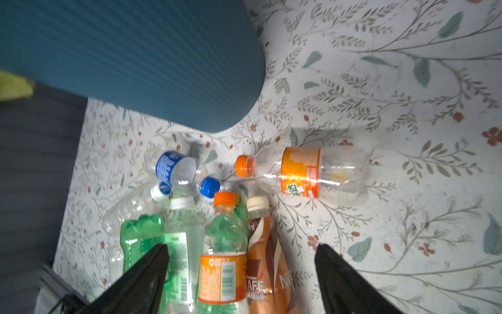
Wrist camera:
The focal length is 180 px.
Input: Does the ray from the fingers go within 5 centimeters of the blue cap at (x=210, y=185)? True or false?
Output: false
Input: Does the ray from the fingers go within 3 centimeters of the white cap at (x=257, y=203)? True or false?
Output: false
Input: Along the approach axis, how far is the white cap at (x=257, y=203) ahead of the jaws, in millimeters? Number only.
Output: 129
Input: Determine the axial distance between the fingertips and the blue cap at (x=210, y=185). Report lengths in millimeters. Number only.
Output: 162
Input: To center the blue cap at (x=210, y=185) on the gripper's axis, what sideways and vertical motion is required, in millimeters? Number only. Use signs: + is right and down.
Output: [-47, 78]
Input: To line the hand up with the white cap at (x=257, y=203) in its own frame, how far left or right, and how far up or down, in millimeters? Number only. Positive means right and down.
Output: [24, 82]
